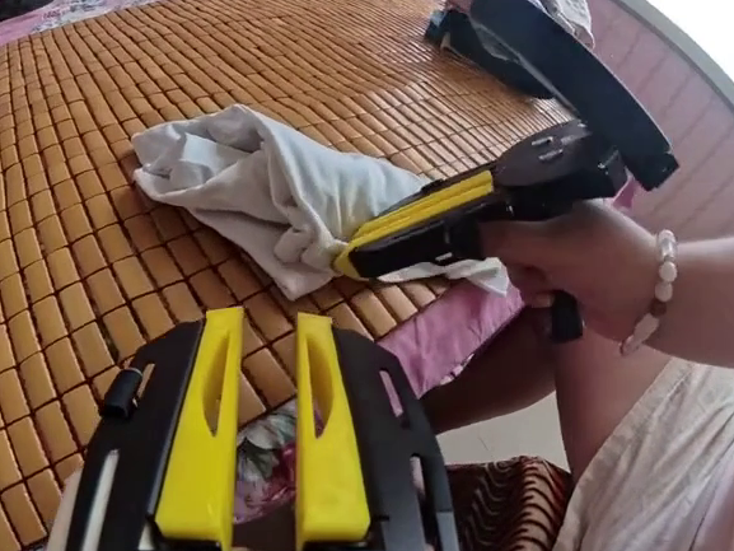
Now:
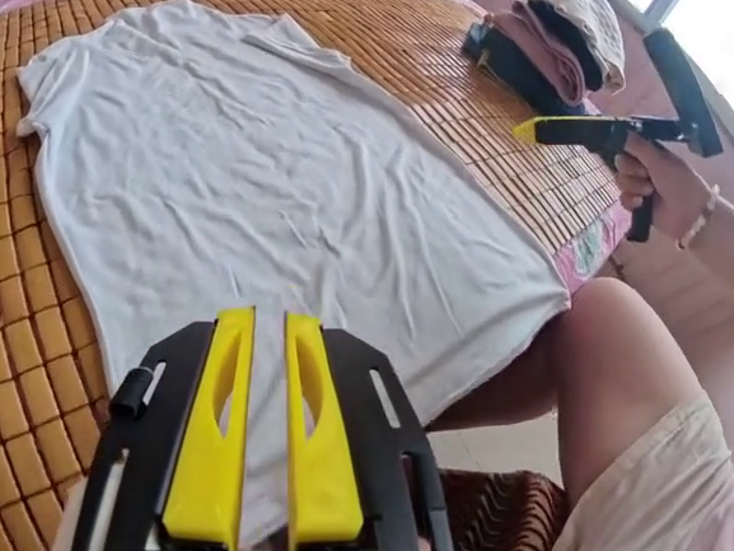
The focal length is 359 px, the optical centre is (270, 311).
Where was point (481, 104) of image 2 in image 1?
[445, 85]
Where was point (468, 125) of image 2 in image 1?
[430, 105]
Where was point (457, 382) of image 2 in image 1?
[434, 370]
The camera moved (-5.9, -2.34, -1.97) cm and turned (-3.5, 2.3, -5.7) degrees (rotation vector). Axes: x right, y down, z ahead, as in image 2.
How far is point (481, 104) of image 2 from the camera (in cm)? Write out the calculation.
Match in image 1: (445, 85)
Lens distortion: too large to triangulate
Depth by eye ≈ 56.3 cm
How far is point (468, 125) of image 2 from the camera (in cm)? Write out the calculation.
Match in image 1: (430, 105)
Lens distortion: too large to triangulate
Depth by eye ≈ 51.2 cm
